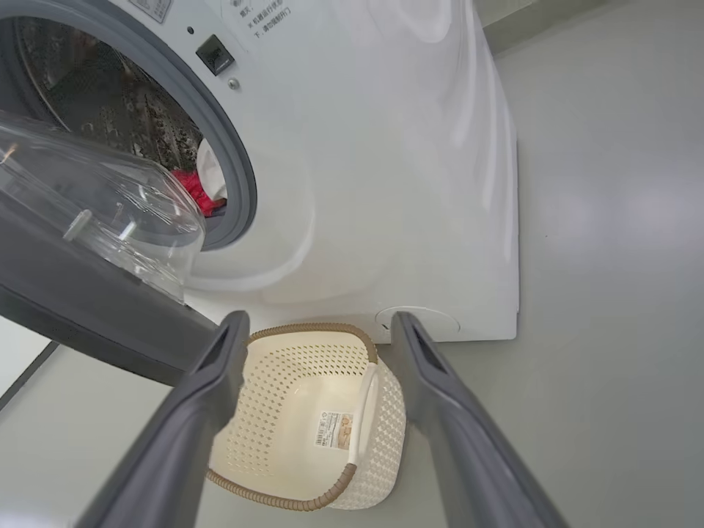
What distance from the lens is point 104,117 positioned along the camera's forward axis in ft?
1.907

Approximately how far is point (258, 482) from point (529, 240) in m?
0.540

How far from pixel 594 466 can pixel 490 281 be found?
217 mm

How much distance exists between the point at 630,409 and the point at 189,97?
20.54 inches

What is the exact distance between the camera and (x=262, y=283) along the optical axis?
0.488 meters

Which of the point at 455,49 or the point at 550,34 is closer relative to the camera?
the point at 455,49

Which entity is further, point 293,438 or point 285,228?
point 293,438

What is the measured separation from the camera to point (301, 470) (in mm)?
535

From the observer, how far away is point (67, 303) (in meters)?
0.160

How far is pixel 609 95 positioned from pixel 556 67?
0.541 ft

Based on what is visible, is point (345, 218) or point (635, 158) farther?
point (635, 158)

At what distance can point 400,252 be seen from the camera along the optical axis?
36.6cm

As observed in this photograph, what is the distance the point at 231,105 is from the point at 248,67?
39mm

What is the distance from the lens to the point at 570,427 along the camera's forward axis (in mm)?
412

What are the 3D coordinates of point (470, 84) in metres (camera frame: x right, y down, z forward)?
(0.134, -0.208, 0.455)

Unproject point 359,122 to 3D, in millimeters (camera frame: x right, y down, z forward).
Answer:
(3, -97, 257)

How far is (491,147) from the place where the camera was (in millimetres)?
502

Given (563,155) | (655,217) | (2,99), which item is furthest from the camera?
(563,155)

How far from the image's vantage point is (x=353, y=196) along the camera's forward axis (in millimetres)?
315

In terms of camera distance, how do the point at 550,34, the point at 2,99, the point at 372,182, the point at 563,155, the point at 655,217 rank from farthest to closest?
the point at 550,34, the point at 563,155, the point at 655,217, the point at 2,99, the point at 372,182

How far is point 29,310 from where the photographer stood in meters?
0.149

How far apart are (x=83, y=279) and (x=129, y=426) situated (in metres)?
0.923

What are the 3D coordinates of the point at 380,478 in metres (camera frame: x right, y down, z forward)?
(0.032, 0.251, 0.407)
